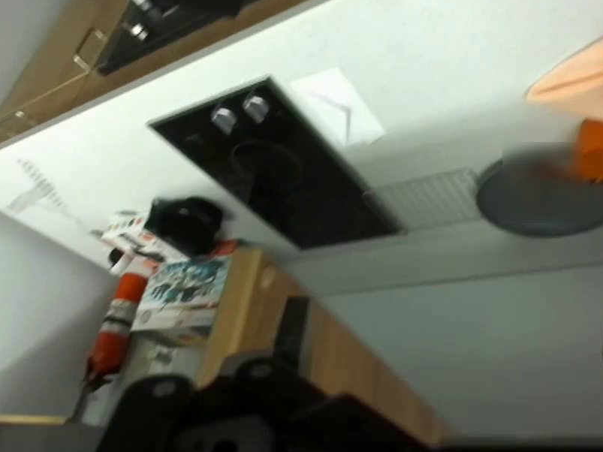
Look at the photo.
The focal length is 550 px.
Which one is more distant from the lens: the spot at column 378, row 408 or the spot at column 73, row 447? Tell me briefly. The spot at column 73, row 447 lies farther out.
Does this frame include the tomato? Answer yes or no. no
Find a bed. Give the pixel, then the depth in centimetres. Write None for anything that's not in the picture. None
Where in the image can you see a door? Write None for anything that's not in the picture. column 348, row 370
